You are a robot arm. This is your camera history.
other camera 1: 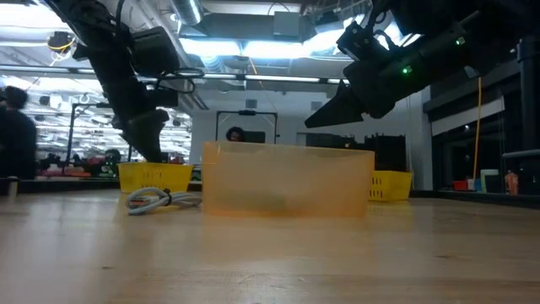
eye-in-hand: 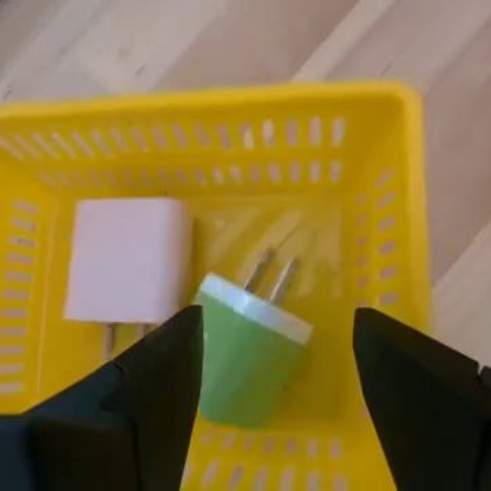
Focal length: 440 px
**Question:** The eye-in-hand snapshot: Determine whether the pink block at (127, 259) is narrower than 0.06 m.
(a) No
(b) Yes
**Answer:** (b) Yes

